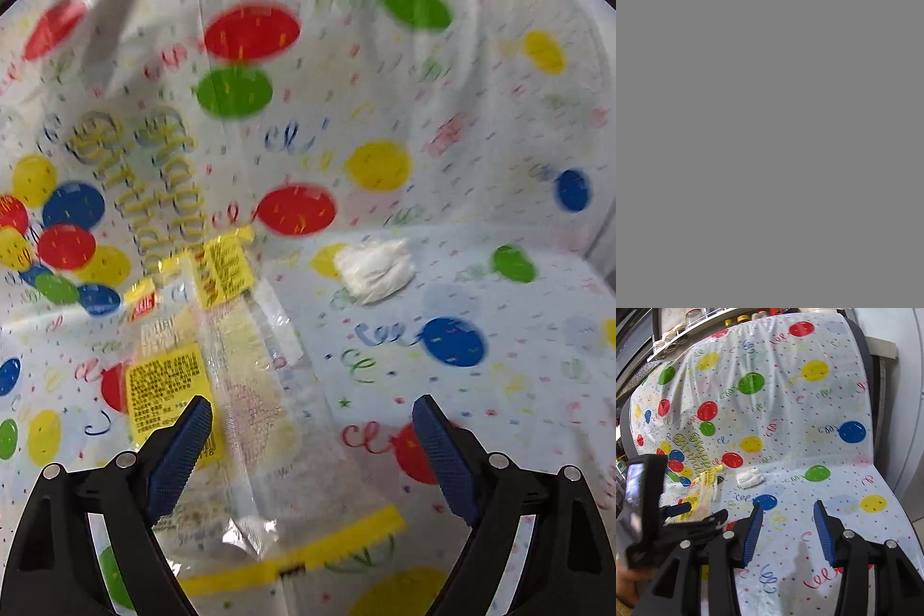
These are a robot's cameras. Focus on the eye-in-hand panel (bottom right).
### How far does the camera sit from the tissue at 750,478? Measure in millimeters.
290 mm

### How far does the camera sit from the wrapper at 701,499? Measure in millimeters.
266 mm

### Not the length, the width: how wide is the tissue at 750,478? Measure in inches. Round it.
2 in

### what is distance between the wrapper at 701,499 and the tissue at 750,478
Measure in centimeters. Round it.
12 cm

